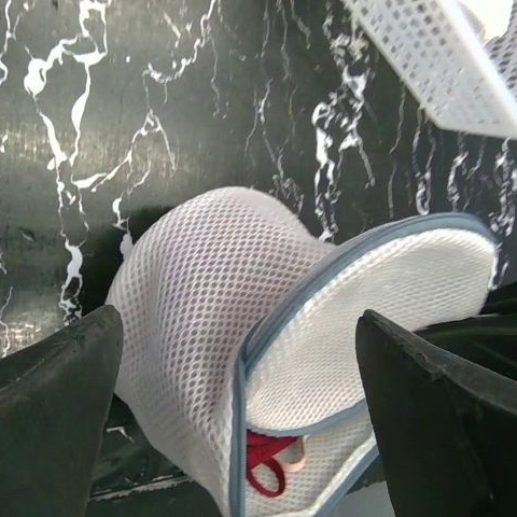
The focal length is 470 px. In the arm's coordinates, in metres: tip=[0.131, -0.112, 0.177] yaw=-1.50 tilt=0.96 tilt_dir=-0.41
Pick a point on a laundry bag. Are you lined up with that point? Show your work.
Laundry bag: at (241, 296)
Where the gripper would land if lowered vertically: (131, 287)
Offset right in the picture: about 0.034 m
Offset up in the picture: about -0.001 m
Picture right, in the arm's axes = (cos(yaw), sin(yaw)) = (cos(-1.50), sin(-1.50)) = (0.071, -0.997)
Picture up, in the arm's axes = (-sin(yaw), cos(yaw)) = (0.997, 0.071)
Move = offset right * picture right + offset up * picture up = 0.034 * (0.071, -0.997) + (-0.001) * (0.997, 0.071) = (0.001, -0.034) m
New position = tip + move = (0.131, -0.112) + (0.001, -0.034) = (0.132, -0.146) m
Distance to move = sqrt(0.001^2 + (-0.034)^2) = 0.034 m
Lined up (within 0.02 m)? 0.034 >= 0.02, so no
